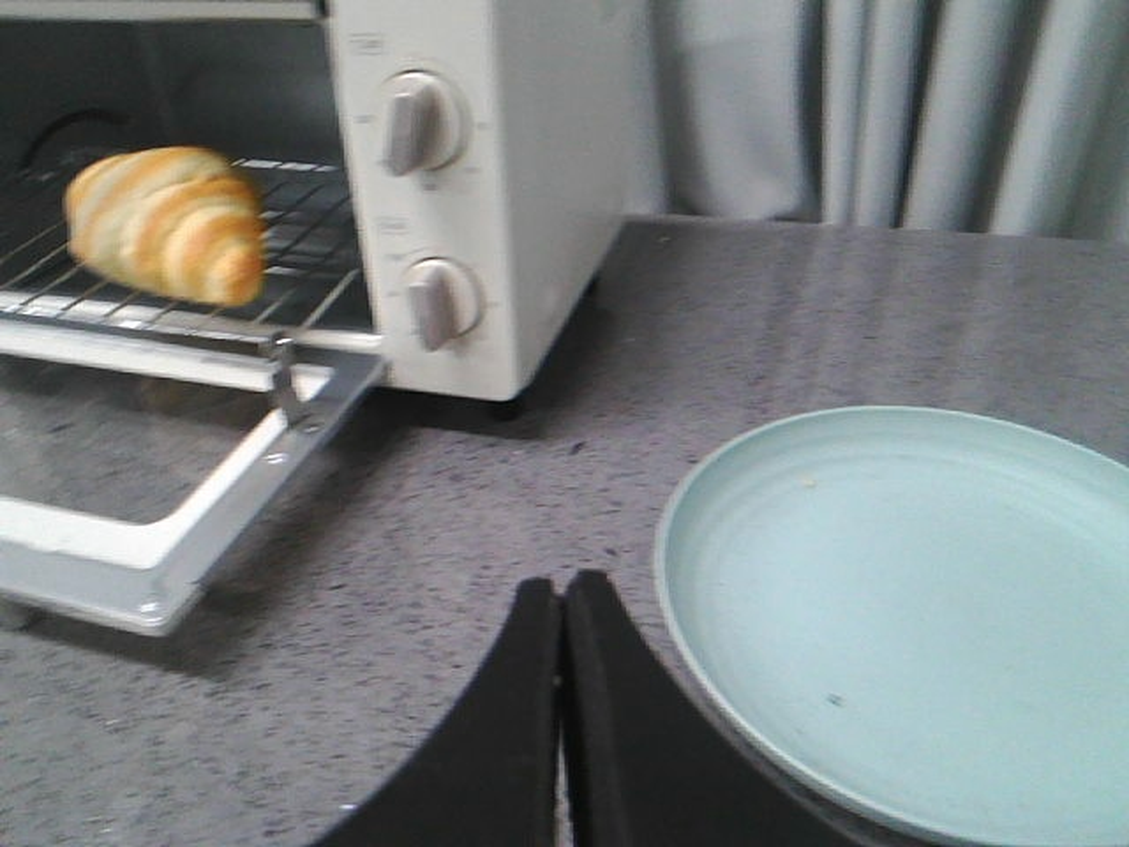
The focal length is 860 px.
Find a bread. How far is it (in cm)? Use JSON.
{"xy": [163, 219], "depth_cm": 36.9}
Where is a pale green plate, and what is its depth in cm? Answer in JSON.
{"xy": [895, 583], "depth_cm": 32.1}
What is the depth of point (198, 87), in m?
0.568
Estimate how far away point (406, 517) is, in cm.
37.0
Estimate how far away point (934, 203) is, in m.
0.603
